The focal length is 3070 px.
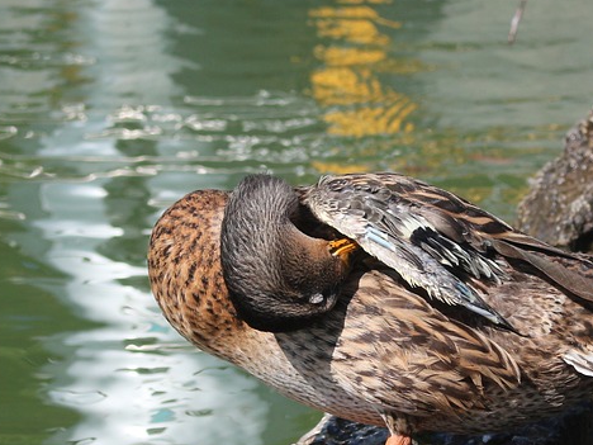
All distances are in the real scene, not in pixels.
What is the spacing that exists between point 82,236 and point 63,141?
1710mm

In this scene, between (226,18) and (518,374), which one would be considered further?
(226,18)

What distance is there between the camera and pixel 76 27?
15599mm

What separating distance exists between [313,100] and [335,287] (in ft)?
26.0

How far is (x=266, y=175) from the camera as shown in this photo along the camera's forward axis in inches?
244

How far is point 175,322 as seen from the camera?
6.54 meters

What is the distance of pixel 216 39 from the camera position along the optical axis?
50.4ft

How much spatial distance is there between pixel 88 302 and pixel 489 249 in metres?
4.41

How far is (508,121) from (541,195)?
16.4 ft

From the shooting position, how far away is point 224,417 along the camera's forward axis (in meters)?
9.41

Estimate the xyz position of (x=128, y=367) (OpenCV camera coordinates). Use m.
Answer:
(-0.54, 0.46, 9.84)

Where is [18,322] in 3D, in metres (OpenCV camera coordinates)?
(-0.92, 0.33, 10.25)

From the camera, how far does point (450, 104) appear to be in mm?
13676

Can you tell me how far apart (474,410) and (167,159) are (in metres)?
6.64

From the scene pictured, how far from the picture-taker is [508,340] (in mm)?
6071

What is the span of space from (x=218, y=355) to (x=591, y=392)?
79cm

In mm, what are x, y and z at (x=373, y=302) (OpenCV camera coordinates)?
(151, 157, 6051)

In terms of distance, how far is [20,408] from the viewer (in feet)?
30.6

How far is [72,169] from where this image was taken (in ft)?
40.9
